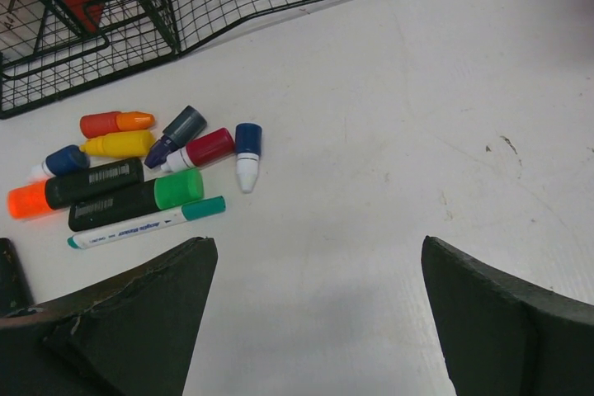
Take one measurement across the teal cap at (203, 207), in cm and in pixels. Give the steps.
Real size ~ 3.3 cm
Opposite edges: (182, 214), (224, 202)
Size in pixels = sqrt((224 - 182)**2 + (214 - 202)**2) = 44 px
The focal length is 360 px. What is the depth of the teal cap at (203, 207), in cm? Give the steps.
Depth = focal length * real size / size in pixels = 360 * 3.3 / 44 = 27.0 cm
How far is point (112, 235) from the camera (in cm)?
27.6
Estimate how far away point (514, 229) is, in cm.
24.4
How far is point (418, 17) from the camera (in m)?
0.32
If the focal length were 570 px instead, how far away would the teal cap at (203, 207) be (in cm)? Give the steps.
Depth = focal length * real size / size in pixels = 570 * 3.3 / 44 = 42.8 cm
